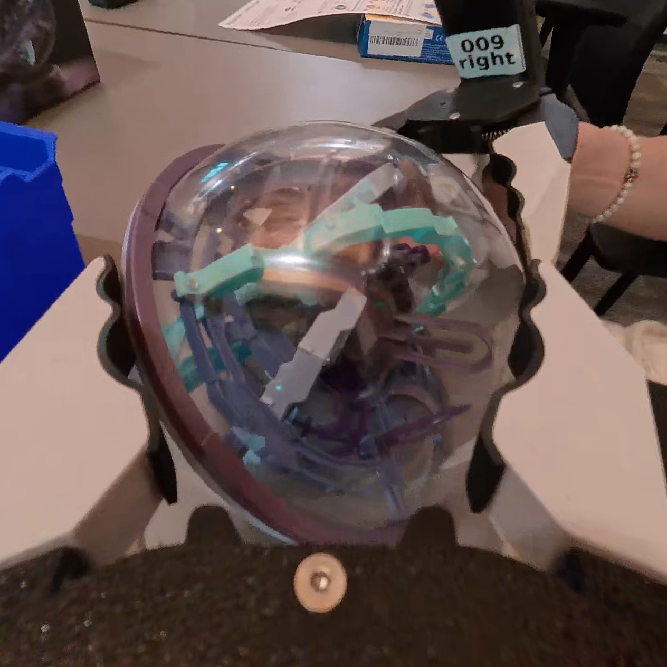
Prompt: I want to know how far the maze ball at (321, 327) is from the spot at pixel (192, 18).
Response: 72.1 cm

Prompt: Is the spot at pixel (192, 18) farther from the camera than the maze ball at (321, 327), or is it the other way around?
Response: the spot at pixel (192, 18)

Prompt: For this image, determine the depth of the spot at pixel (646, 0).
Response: 79.9 cm

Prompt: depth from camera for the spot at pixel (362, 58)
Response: 56.6 cm

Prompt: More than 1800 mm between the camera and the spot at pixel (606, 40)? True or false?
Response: false

